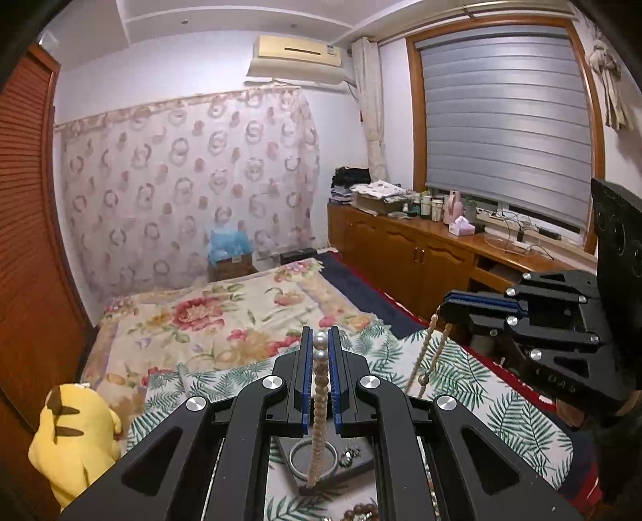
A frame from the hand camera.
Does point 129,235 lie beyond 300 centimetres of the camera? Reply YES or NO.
NO

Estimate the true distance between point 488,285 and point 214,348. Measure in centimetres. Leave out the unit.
137.0

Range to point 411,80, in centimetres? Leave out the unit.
149.3

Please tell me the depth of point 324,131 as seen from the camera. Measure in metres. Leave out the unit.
2.046

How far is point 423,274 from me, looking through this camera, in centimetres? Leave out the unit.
151.9

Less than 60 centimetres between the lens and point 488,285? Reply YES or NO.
NO

